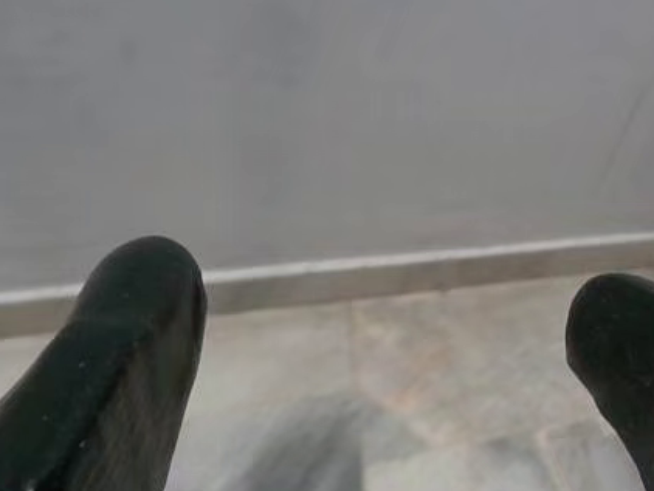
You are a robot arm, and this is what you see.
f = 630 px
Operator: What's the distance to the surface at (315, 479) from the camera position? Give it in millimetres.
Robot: Approximately 809mm.
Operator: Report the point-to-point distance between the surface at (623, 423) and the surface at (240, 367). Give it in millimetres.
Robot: Approximately 842mm.
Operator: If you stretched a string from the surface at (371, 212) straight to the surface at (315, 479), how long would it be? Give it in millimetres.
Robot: Approximately 371mm.
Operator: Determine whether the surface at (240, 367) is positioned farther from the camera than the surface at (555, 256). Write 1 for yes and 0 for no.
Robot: 0
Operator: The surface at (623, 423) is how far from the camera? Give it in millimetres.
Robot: Approximately 89mm.
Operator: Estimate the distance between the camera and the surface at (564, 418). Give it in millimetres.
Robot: Approximately 914mm.
